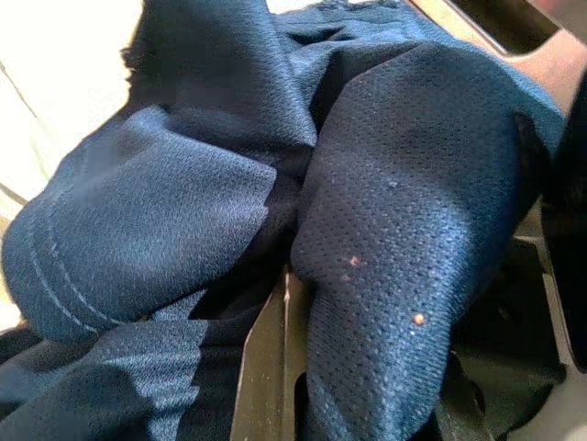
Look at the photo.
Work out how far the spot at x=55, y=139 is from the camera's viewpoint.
Approx. 281 mm.
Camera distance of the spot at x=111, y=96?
Approx. 264 mm.
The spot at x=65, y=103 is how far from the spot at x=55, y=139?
Approx. 31 mm.
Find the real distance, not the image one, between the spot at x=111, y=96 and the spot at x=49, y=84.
Approx. 48 mm.
